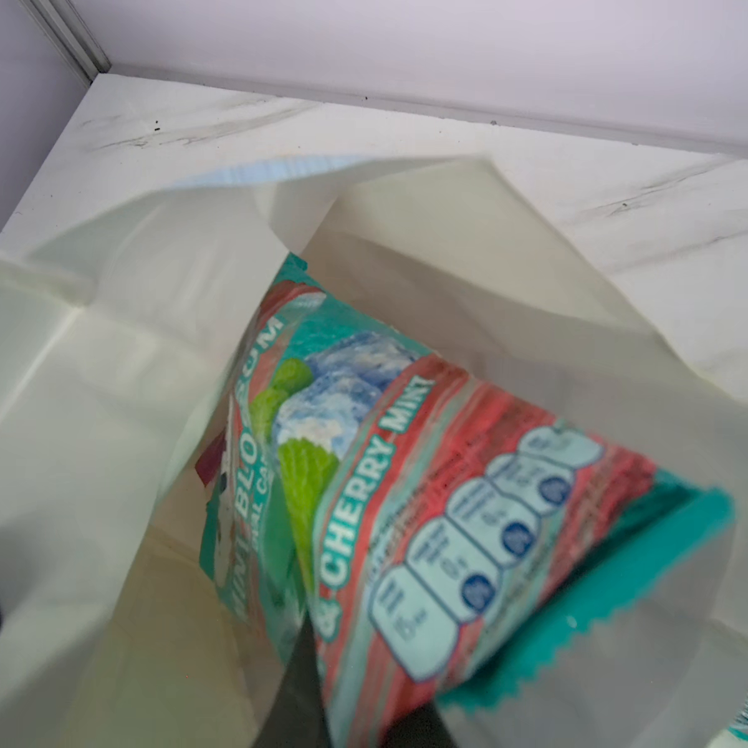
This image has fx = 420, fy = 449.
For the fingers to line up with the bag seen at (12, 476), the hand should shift 6 centimetres to the left.
